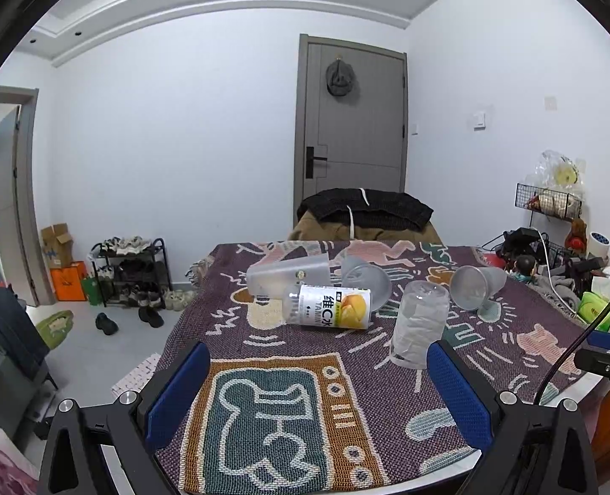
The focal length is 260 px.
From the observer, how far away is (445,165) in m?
1.422

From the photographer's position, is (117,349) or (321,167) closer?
(117,349)

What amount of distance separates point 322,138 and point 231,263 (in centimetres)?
148.4

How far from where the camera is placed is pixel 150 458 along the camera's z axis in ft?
0.129

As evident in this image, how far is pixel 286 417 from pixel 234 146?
5.992 feet

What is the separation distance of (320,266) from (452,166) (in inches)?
54.00

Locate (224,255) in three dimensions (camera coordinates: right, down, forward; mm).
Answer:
(-201, 18, 627)

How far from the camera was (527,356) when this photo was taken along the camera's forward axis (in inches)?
10.67

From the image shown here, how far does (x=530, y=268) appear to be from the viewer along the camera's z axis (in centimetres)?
49.2

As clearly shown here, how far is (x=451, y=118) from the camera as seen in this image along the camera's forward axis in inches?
50.83

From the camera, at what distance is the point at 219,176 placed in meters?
1.784

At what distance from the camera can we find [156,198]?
174.9cm

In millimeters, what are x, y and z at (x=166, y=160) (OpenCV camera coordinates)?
(-1042, -666, 1679)

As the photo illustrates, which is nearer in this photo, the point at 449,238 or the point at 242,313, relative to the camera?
the point at 242,313

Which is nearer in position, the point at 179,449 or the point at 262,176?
the point at 179,449

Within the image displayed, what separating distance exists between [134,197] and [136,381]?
64.06 inches

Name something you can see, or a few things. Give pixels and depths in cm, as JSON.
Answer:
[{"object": "bottle", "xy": [329, 306], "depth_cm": 36.1}]

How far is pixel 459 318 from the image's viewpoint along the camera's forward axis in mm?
398
